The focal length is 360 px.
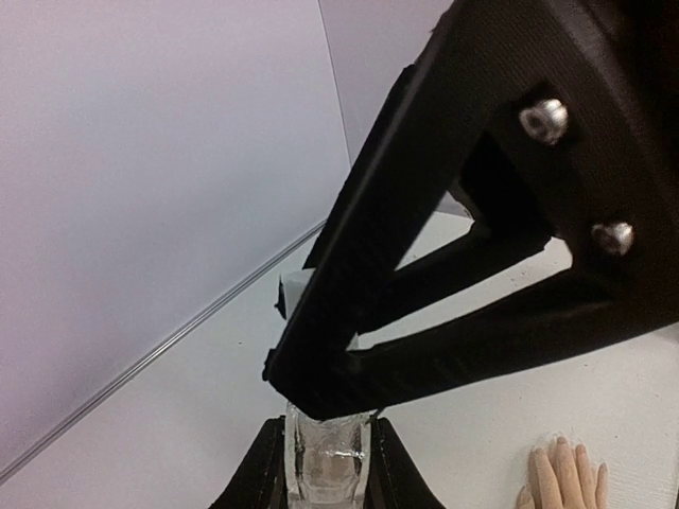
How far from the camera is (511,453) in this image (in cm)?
29.9

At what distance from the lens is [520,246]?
0.101m

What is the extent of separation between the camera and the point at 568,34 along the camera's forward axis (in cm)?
3.2

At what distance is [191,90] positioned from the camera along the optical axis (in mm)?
520

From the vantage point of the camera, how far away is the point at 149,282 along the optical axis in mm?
537

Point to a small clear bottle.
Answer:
(330, 467)

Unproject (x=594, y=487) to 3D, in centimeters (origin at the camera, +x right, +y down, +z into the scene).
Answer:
(24.4, 22.1, 22.0)

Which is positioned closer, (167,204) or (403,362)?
(403,362)

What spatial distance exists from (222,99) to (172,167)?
14.8 cm

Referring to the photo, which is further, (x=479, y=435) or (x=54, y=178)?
(x=54, y=178)

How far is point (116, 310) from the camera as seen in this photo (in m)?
0.499

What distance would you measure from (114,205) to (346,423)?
51.7 cm

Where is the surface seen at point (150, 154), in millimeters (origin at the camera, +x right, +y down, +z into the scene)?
(-275, -143, 494)

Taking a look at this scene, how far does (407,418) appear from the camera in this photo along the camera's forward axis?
0.369 m

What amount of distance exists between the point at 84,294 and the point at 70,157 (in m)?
0.202

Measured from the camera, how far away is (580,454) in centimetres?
25.7

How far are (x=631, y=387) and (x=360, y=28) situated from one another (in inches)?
30.49

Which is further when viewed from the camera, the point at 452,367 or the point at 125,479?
the point at 125,479
